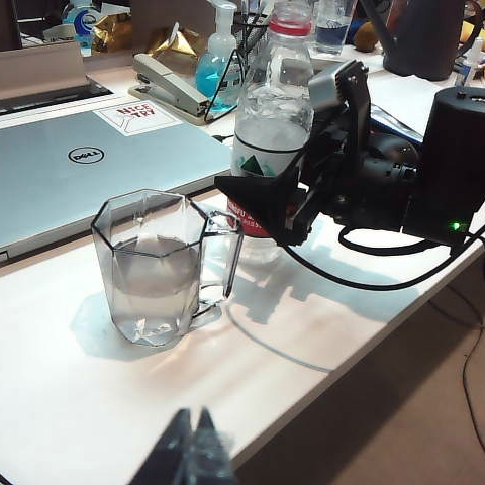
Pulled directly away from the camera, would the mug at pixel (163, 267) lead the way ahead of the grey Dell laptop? no
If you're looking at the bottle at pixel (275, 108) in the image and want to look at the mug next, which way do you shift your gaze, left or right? left
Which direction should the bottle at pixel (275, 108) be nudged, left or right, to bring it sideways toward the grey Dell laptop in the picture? left
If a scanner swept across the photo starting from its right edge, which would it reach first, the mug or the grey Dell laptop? the mug
